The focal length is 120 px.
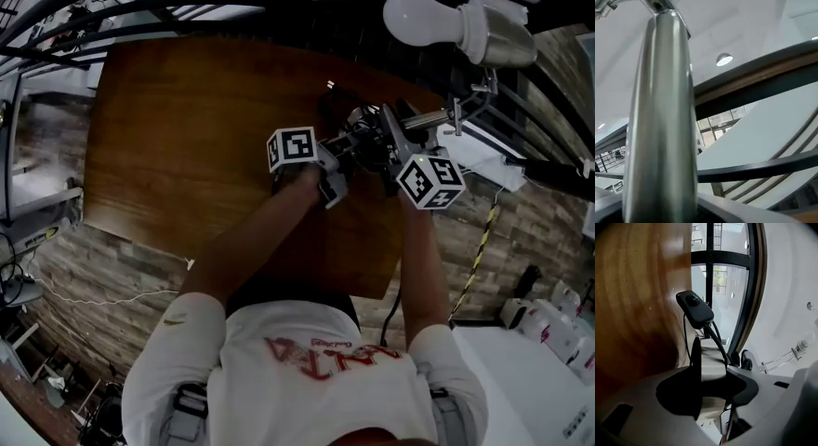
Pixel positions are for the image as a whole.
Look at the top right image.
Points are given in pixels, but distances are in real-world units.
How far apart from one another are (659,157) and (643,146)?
0.012 meters

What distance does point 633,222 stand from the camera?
4.0 centimetres

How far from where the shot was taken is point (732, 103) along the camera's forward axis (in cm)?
24.7

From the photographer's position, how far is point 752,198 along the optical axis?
1.449m

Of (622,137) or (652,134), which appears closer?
(652,134)

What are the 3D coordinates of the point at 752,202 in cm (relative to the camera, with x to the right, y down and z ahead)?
(76.9, 125.2, 141.4)

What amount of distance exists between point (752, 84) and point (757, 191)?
1858 mm

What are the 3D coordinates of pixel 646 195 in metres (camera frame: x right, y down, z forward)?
(-0.032, 0.048, 0.050)

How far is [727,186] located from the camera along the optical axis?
164.5cm

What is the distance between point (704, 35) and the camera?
3547mm

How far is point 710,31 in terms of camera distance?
137.08 inches

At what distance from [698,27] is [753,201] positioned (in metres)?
4.218

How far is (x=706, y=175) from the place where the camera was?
28.1 centimetres

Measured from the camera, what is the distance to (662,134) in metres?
0.066

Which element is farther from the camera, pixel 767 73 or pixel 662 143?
pixel 767 73

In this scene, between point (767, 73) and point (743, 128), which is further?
point (743, 128)
